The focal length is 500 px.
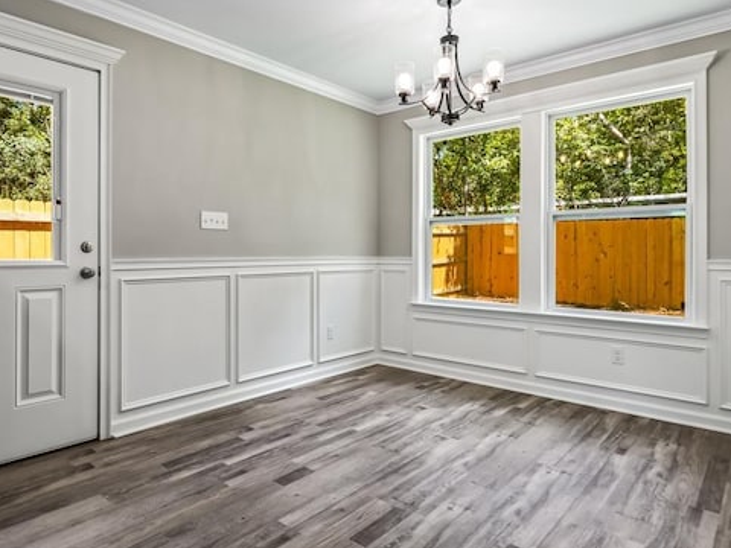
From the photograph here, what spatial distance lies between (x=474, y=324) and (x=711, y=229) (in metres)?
1.79

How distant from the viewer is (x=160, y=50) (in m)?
3.07

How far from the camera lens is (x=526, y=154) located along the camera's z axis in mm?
3985

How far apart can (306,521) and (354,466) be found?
1.81 ft

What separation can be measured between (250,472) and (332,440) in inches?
23.0

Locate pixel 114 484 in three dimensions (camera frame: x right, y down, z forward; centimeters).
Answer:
(-118, 99, 238)

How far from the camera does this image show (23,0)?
2.47m

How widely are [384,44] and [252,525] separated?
3.04 m

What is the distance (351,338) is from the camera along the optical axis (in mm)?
4672

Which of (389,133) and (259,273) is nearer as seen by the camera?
(259,273)

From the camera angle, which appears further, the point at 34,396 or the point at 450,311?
the point at 450,311

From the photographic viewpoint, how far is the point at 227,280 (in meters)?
3.55

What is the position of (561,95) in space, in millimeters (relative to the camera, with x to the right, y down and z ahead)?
(1457, -1345, 3770)

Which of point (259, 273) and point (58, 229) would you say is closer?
point (58, 229)

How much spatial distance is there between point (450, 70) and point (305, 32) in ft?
3.82

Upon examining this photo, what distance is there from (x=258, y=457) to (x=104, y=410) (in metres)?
0.98

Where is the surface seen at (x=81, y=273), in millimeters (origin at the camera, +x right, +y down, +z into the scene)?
(-1600, -7, 2759)

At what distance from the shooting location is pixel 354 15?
303 centimetres

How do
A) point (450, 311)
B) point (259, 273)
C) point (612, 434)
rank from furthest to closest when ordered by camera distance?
1. point (450, 311)
2. point (259, 273)
3. point (612, 434)

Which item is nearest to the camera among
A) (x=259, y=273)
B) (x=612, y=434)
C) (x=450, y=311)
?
(x=612, y=434)

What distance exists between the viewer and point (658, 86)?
3.39 meters

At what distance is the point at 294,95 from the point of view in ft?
13.2

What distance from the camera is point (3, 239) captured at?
2487 millimetres
